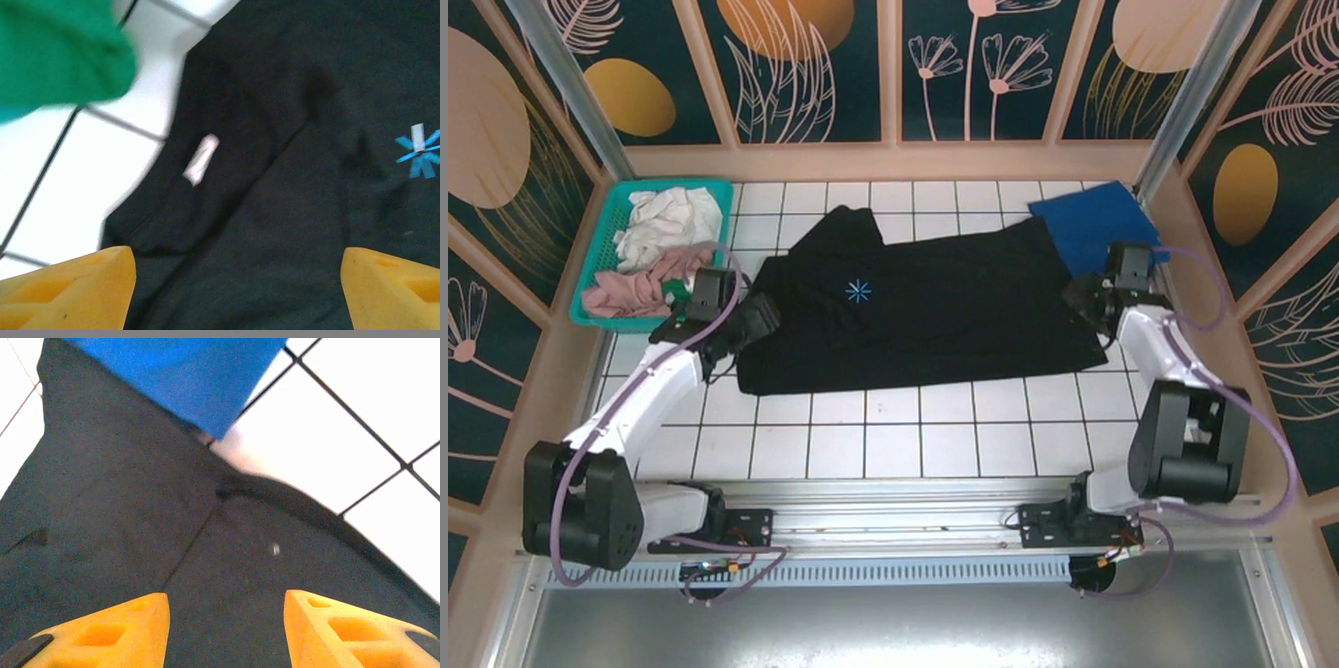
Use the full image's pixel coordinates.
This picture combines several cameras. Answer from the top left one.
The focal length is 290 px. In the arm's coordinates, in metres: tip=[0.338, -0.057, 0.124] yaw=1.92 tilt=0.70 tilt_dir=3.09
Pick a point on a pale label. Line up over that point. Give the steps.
Pale label: pixel (200, 159)
Spot straight below the gripper: (184, 233)
Offset right in the picture ≈ 0.009 m
Offset up in the picture ≈ 0.051 m
Picture right, in the arm's axes = (cos(yaw), sin(yaw)) = (cos(1.92), sin(1.92)) = (-0.342, 0.940)
Picture up, in the arm's axes = (-sin(yaw), cos(yaw)) = (-0.940, -0.342)
Move = offset right * picture right + offset up * picture up = 0.009 * (-0.342, 0.940) + 0.051 * (-0.940, -0.342) = (-0.051, -0.009) m
Goal = tip + move = (0.338, -0.057) + (-0.051, -0.009) = (0.287, -0.066) m
Distance to move = sqrt((-0.051)^2 + (-0.009)^2) = 0.052 m
Already lined up (within 0.02 m)? 0.052 >= 0.02, so no
